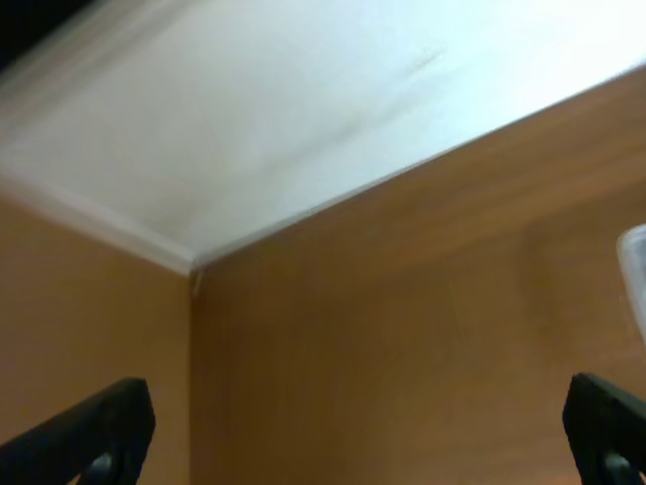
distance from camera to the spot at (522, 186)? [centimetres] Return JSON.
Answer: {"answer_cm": 54.1}
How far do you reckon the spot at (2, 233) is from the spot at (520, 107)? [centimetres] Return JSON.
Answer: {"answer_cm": 69.0}
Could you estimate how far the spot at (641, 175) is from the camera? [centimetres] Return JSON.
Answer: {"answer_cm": 47.0}
